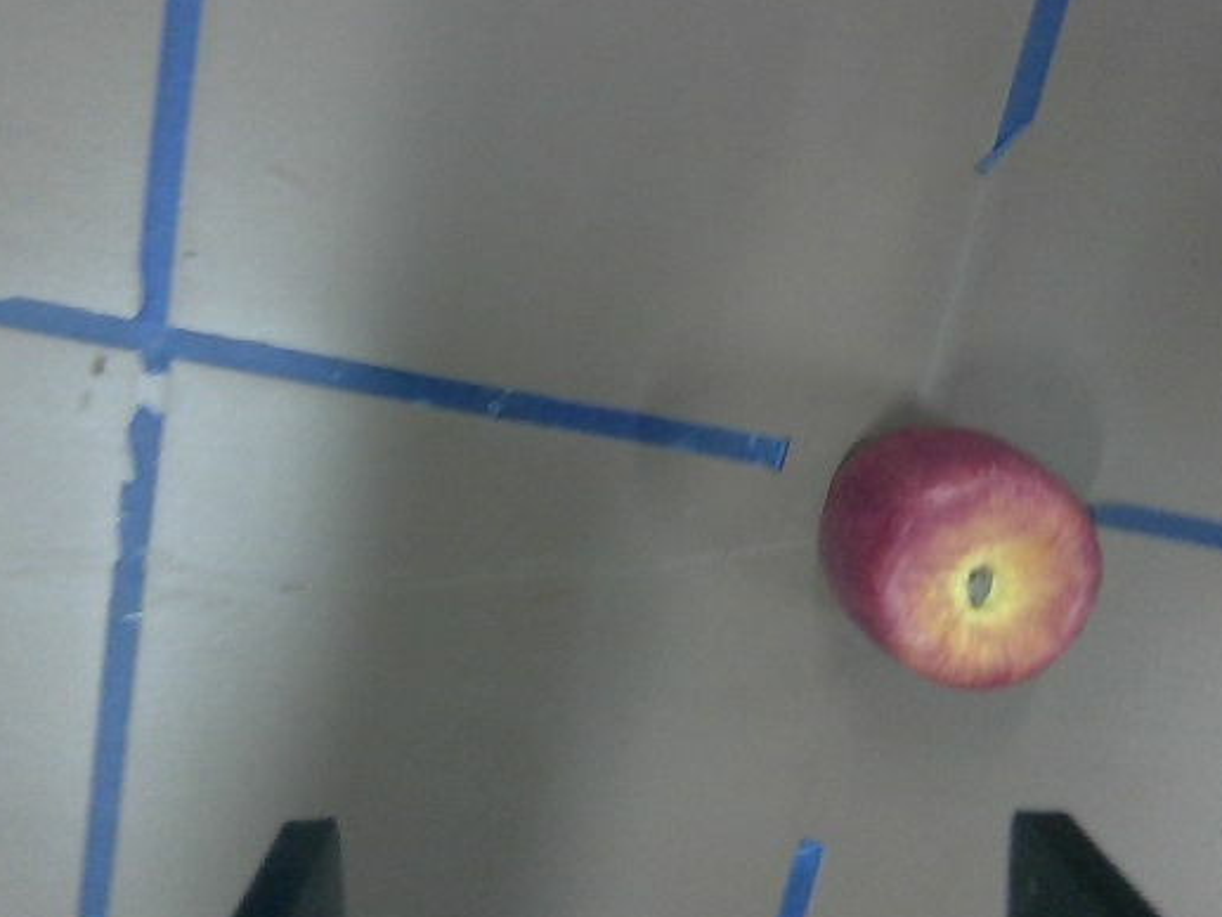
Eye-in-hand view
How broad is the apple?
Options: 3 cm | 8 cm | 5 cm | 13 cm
8 cm
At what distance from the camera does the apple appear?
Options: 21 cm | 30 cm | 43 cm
30 cm
